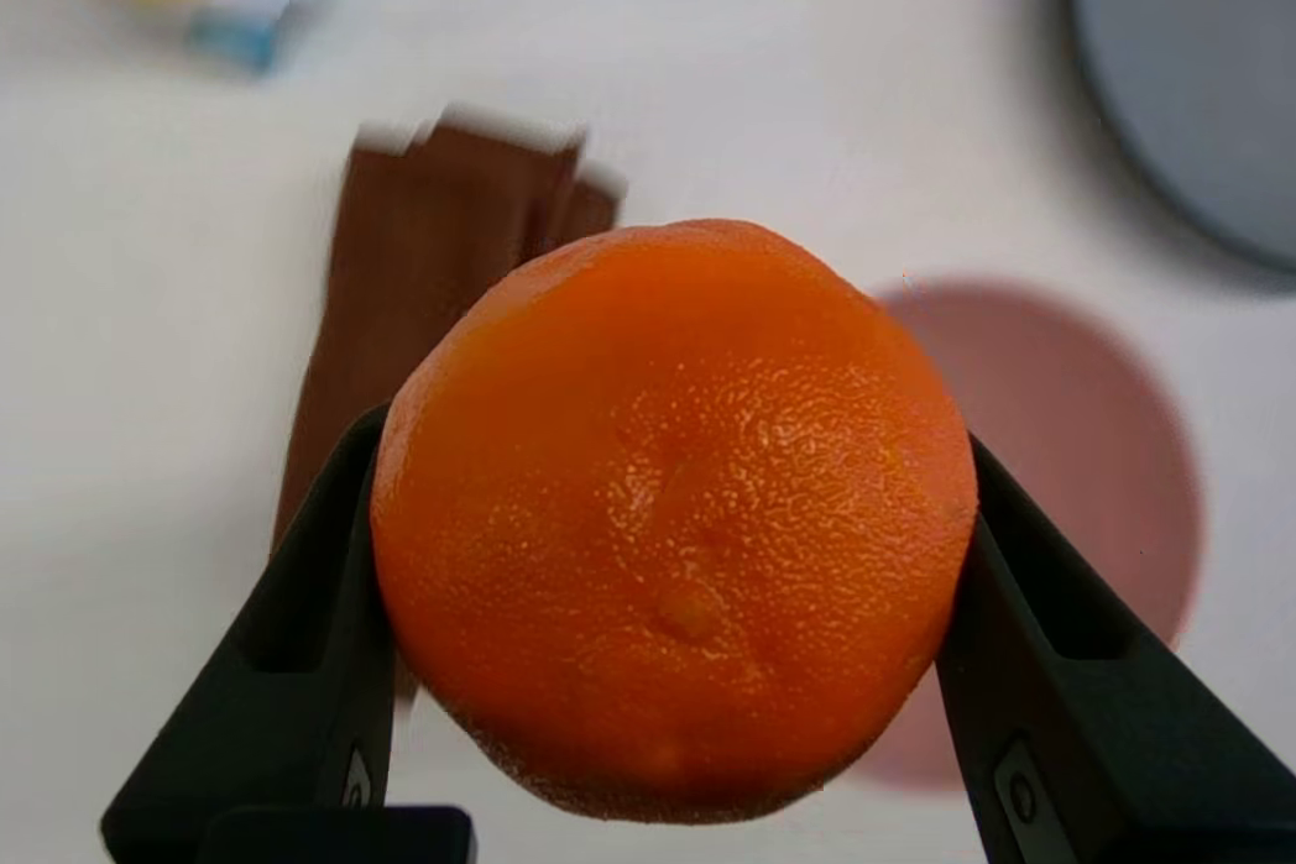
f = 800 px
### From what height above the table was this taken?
11.2 inches

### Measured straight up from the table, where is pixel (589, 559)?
8.4 inches

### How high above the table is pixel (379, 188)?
1.3 inches

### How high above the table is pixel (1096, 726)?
8.7 inches

